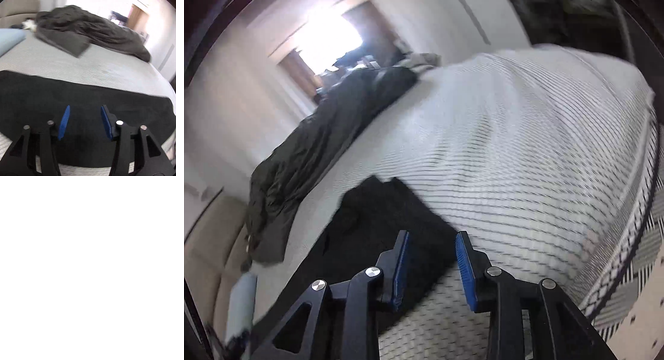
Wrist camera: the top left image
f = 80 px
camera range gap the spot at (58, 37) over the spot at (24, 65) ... 200 millimeters
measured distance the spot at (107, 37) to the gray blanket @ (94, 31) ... 146 millimeters
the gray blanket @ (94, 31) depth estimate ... 659 millimeters
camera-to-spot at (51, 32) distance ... 496 millimeters
